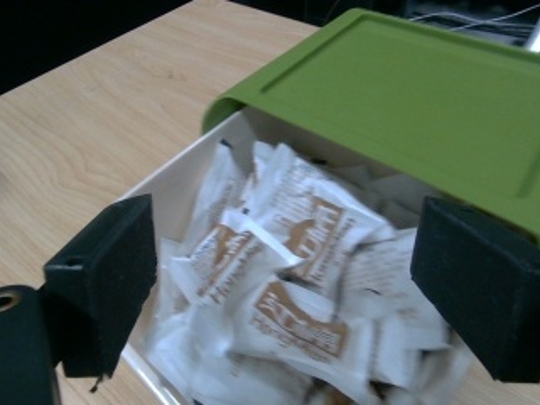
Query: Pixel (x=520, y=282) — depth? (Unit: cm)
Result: approx. 6.8 centimetres
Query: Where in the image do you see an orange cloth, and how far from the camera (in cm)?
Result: I can't tell, because I don't see any orange cloth.
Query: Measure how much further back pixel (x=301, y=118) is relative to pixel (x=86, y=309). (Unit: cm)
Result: approx. 9.9 centimetres
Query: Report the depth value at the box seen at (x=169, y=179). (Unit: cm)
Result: approx. 16.9 centimetres
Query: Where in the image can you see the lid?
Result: (x=432, y=102)
